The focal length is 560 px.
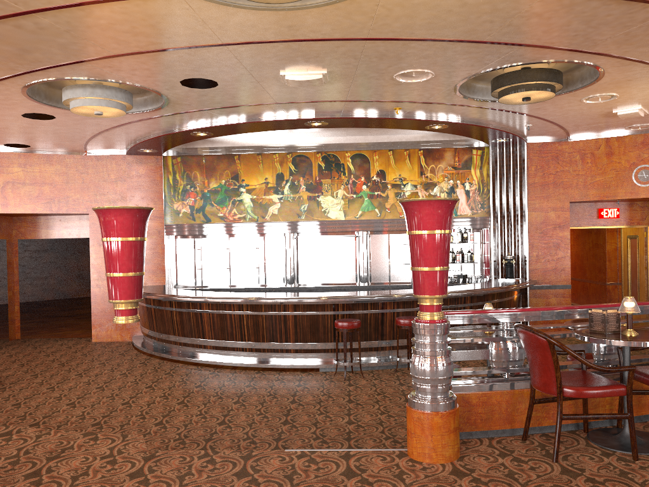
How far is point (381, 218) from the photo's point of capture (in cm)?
1076

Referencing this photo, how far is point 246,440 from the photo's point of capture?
509 centimetres

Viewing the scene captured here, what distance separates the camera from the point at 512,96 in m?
6.56

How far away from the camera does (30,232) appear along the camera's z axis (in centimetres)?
1124

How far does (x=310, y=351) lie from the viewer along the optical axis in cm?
795

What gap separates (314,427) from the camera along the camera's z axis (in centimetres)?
542

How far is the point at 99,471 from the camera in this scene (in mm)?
3431

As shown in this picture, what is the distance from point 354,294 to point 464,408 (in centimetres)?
412

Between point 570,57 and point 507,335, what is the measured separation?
332 cm

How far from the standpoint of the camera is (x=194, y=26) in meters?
4.71

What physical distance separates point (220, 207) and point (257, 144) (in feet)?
4.58

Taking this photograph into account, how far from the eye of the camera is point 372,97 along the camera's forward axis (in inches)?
280

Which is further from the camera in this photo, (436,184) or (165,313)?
(436,184)

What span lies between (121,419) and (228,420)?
1.13 m

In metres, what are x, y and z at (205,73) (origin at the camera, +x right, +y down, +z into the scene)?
(-1.27, -1.89, 5.98)

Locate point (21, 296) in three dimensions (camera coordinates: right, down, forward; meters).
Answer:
(-10.77, 1.61, 19.99)

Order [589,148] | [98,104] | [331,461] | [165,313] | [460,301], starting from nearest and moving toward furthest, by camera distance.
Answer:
[331,461] → [98,104] → [460,301] → [165,313] → [589,148]

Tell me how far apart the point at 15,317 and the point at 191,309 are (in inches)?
198

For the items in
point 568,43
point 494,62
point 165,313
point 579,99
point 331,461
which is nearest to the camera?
point 331,461

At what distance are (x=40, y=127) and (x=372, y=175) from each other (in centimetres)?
569

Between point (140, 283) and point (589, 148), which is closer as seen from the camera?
point (140, 283)

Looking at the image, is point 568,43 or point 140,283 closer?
point 140,283

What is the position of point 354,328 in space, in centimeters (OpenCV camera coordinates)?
(39, 100, 729)
